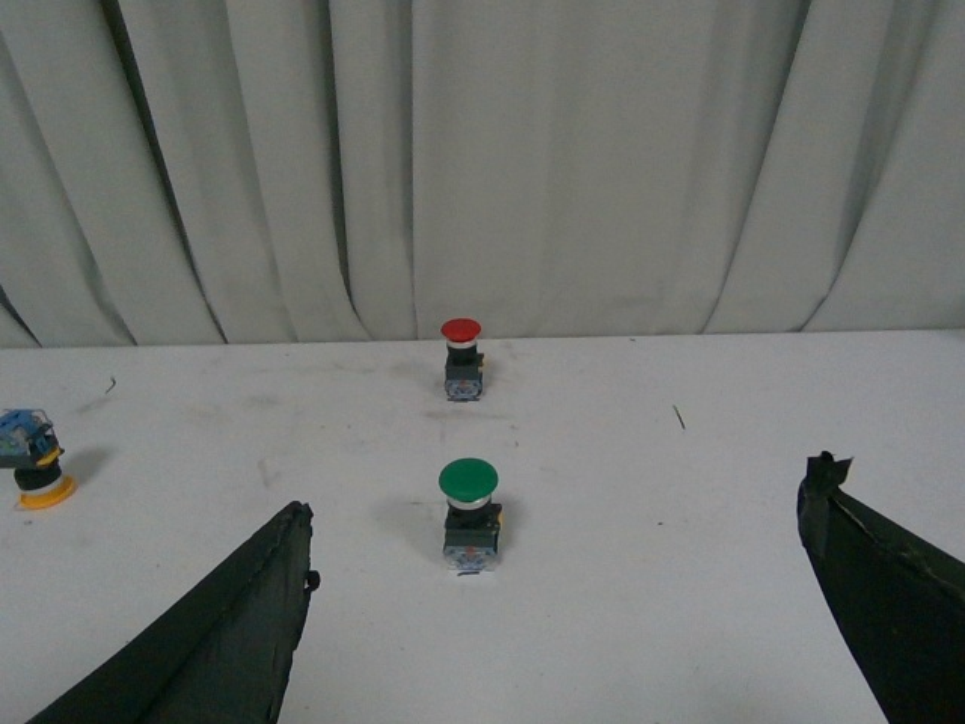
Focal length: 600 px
What's the approach-axis offset to the green button from the fingertips in meters?
~0.223 m
Is the green button leftward or rightward of the gripper?
Left
